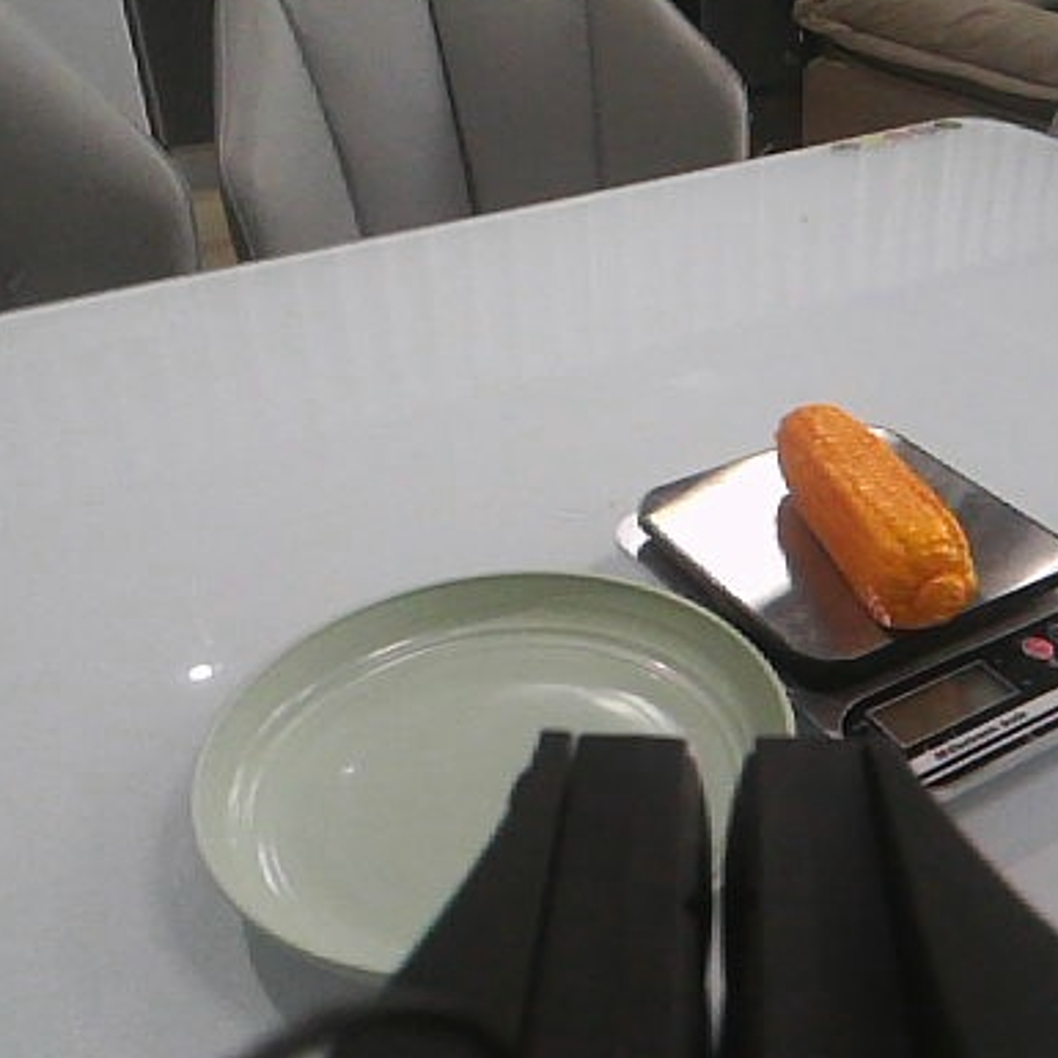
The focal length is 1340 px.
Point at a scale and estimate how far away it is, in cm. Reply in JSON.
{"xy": [974, 696], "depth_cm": 48.1}
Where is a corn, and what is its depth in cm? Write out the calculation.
Position in the image: (888, 531)
Edges: (825, 547), (921, 478)
Size in the image = √((921 - 825)² + (547 - 478)²) = 118 px
True size ≈ 4.4 cm
Depth = focal length · true size / size in the image = 1340 · 4.4 / 118 = 50.0 cm
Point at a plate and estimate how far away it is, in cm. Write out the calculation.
Position in the image: (355, 773)
Edges: (205, 855), (752, 646)
Size in the image = √((752 - 205)² + (855 - 646)²) = 586 px
True size ≈ 19.4 cm
Depth = focal length · true size / size in the image = 1340 · 19.4 / 586 = 44.4 cm
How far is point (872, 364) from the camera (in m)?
0.767
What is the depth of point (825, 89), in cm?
202.0
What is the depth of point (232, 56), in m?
1.103
